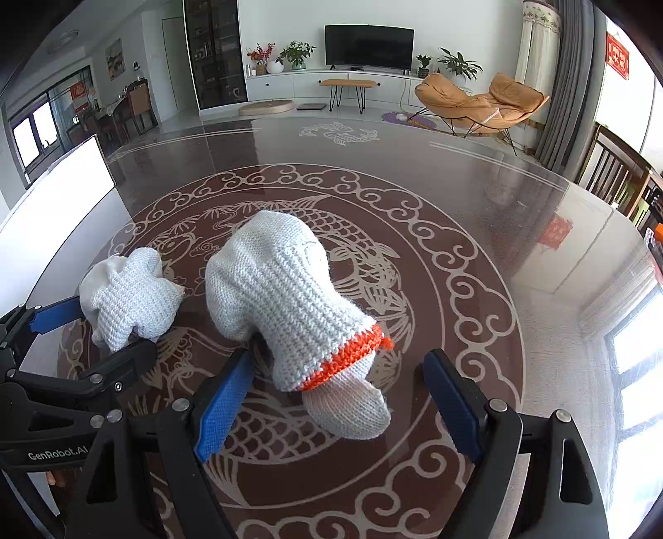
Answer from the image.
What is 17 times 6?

17 times 6 is 102.

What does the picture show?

Black grippers with blue pads reach over white knitted gloves on a glossy, patterned brown table, with a living room with a TV, plants and a tan lounge chair behind.

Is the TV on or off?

The TV screen is dark, so it appears to be off.

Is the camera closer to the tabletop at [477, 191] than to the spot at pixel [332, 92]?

yes

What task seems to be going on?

Grippers seem to be handling white knitted gloves on a table, perhaps to pick them up or fold them.

